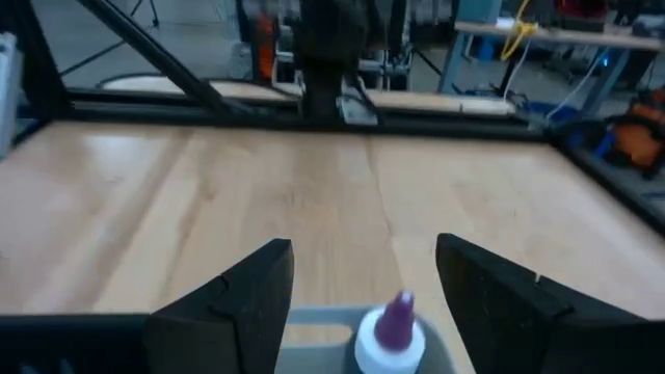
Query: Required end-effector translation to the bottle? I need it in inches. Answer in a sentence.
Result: The TCP reaches the bottle after a tool-frame translation of 0.4 in to the right, 2.0 in down and 0.2 in forward.
